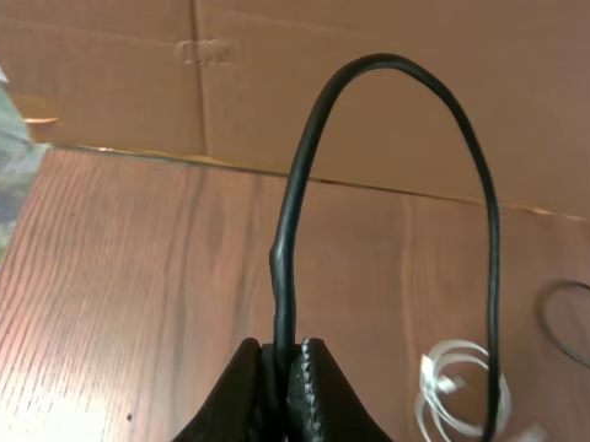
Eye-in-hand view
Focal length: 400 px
**Question:** How far away does the point at (432,98) sit from the point where this was shot? Report lengths in cm. Tell me briefly.
**Answer:** Approximately 38.7 cm.

**Question:** Roughly how far is the point at (293,128) from the point at (531,338) in the actual scene? Report lengths in cm. Tell me briefly.
**Answer:** About 37.0 cm.

**Question:** How much distance separates the camera from the point at (183,325)? Report lengths in cm. Tell me briefly.
**Answer:** 41.8 cm or so.

**Question:** What's the distance to the point at (569,391) from the camera position? Report lengths in cm. Tell me briefly.
**Answer:** 45.1 cm from the camera.

